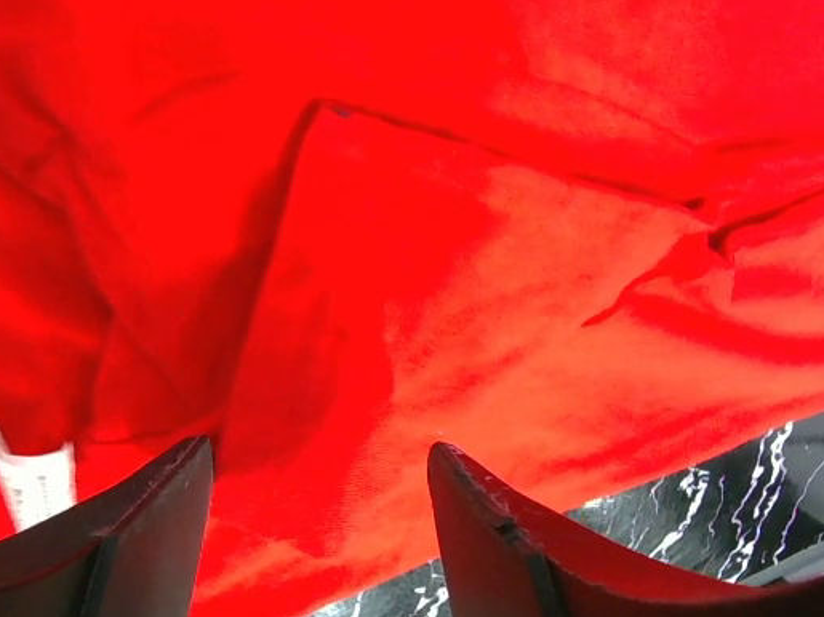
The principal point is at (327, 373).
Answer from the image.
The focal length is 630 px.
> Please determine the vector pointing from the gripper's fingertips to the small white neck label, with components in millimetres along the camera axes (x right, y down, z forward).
(-67, 7, -1)
